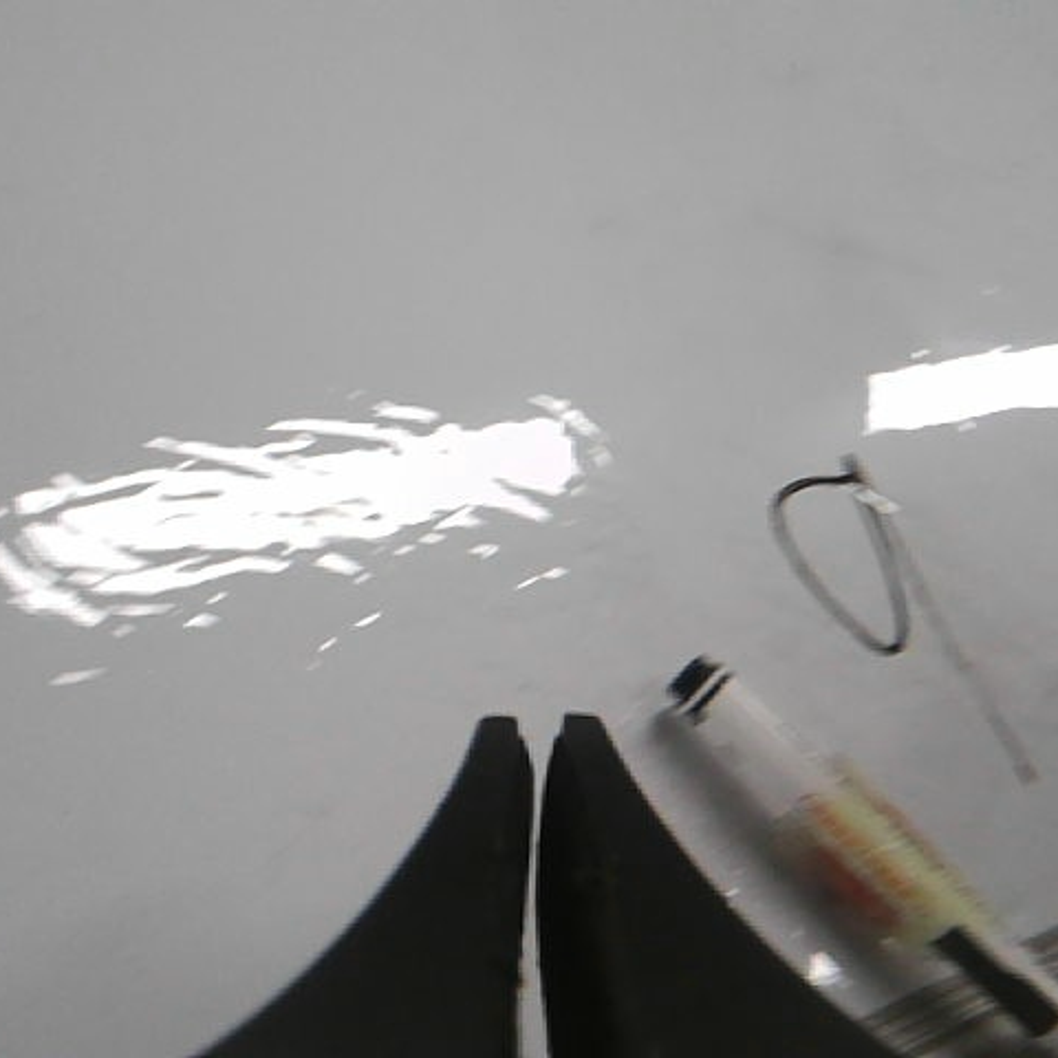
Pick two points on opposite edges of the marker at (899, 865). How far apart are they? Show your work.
Actual size ≈ 2.5 cm
Edge pixels: (856, 909), (926, 839)
Size in the image = √((926 - 856)² + (909 - 839)²) = 99 px
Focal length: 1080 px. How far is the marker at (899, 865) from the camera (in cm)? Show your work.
Depth = focal length · actual size / size in the image = 1080 · 2.5 / 99 = 27.3 cm
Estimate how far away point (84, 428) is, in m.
0.248
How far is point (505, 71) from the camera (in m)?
0.372
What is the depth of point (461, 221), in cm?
32.4
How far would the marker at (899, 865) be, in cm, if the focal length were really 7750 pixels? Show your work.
Depth = focal length · actual size / size in the image = 7750 · 2.5 / 99 = 195.7 cm
